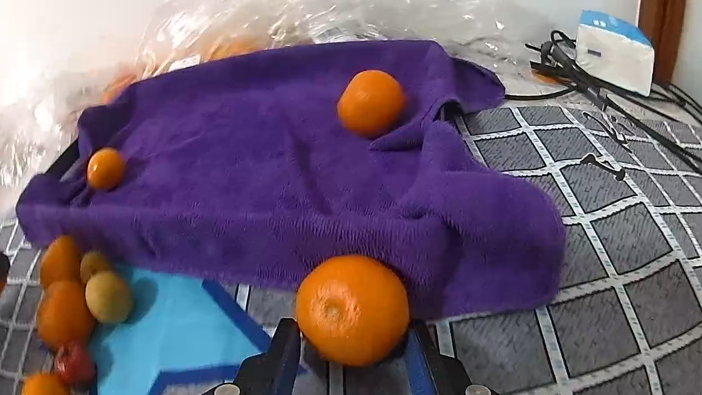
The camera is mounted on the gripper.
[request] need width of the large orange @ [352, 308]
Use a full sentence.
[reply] The real width of the large orange @ [352, 308] is roughly 3.4 cm.
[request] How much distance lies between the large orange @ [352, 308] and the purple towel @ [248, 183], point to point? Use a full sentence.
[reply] The distance of the large orange @ [352, 308] from the purple towel @ [248, 183] is about 12.5 cm.
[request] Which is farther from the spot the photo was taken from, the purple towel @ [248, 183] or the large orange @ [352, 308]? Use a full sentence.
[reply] Of the purple towel @ [248, 183] and the large orange @ [352, 308], the one sitting further away is the purple towel.
